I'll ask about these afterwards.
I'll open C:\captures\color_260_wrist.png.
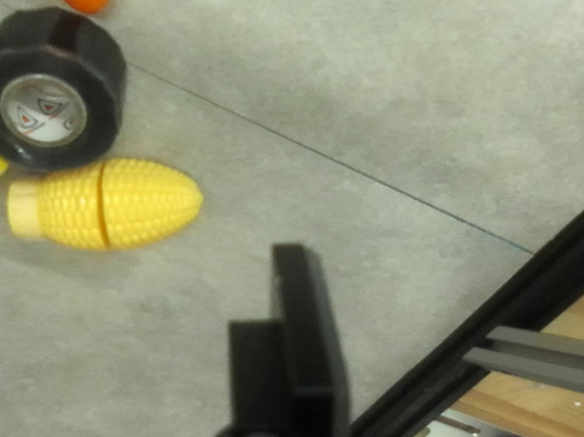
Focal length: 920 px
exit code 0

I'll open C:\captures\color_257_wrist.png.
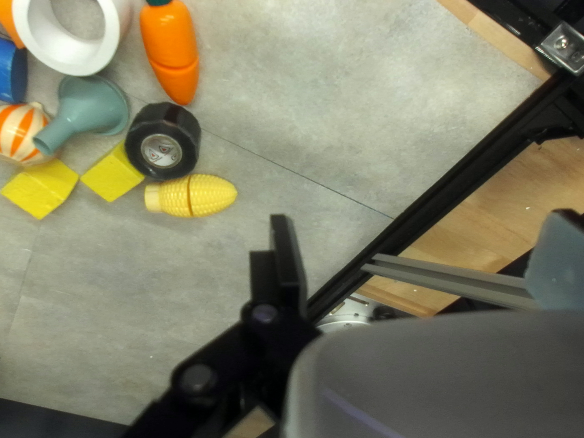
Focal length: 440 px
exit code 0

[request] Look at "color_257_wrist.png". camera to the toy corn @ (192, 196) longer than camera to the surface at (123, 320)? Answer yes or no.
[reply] No.
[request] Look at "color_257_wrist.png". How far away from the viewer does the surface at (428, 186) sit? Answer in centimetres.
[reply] 40.1 cm.
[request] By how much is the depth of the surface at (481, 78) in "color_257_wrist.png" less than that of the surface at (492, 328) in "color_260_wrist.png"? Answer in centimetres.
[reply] 10.6 cm.
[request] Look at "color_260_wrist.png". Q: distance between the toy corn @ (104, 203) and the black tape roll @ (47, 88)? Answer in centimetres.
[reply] 5.4 cm.
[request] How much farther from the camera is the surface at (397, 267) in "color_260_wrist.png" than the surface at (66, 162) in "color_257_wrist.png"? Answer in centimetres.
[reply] 6.7 cm.
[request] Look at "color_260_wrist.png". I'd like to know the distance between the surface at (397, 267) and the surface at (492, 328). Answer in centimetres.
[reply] 5.5 cm.
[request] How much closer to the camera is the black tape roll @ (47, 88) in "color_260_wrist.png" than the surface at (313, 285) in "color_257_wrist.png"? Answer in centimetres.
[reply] 16.9 cm.
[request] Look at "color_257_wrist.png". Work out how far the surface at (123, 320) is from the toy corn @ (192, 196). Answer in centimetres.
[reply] 25.9 cm.
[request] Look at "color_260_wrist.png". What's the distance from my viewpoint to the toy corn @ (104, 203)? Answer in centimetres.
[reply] 35.9 cm.
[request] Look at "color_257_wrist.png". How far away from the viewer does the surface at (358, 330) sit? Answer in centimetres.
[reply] 8.2 cm.
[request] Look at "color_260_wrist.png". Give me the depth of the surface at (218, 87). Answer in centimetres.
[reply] 36.2 cm.
